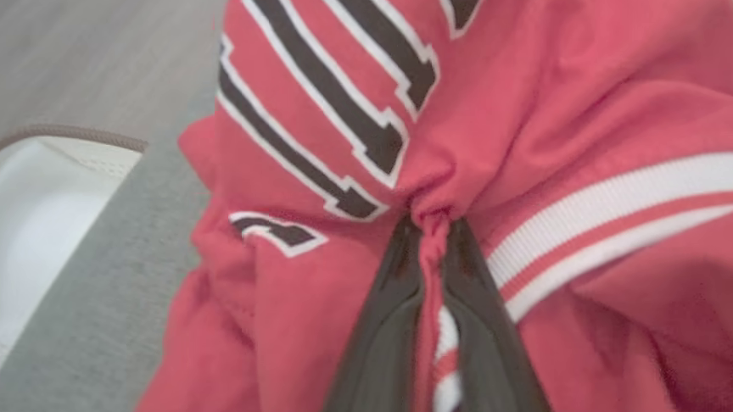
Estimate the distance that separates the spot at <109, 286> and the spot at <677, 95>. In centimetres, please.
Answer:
Close to 19.1 centimetres.
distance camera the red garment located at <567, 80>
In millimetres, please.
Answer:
Looks like 85 millimetres.
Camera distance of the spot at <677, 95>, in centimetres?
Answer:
It's about 8.1 centimetres away.
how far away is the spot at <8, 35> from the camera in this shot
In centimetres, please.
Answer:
I'd estimate 90.2 centimetres.
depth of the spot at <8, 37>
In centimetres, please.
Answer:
I'd estimate 89.7 centimetres.
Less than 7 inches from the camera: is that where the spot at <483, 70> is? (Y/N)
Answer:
Y
